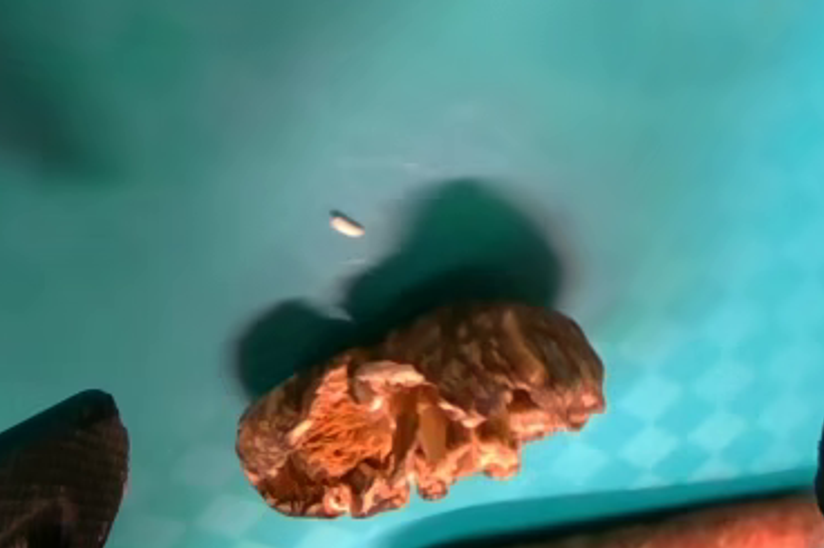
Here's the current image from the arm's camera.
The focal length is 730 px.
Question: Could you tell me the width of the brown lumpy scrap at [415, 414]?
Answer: roughly 0.028 metres

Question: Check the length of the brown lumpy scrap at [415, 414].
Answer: roughly 0.067 metres

